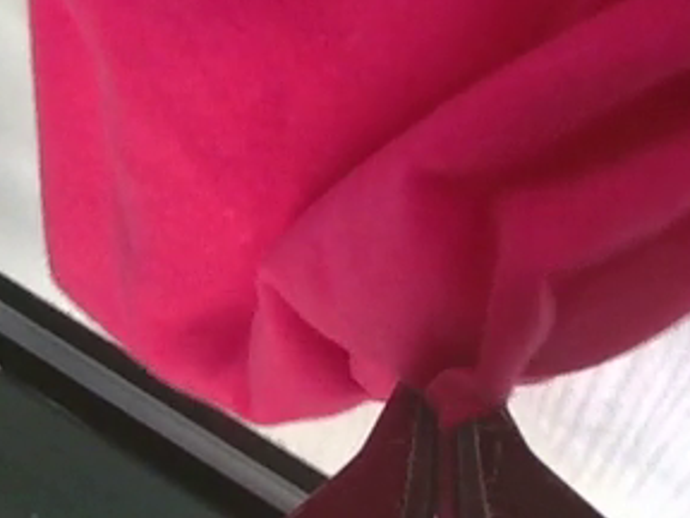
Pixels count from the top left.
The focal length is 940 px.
Query: what is distance of point (583, 101) to the camera
Give it in cm. A rough figure will do. Return JSON.
Result: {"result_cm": 13}
Query: what is distance of point (545, 245) to the camera
Give it in cm. A rough figure will do. Return JSON.
Result: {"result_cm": 13}
Query: what is distance of point (353, 188) to the camera
Give it in cm. A rough figure will do. Return JSON.
Result: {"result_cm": 14}
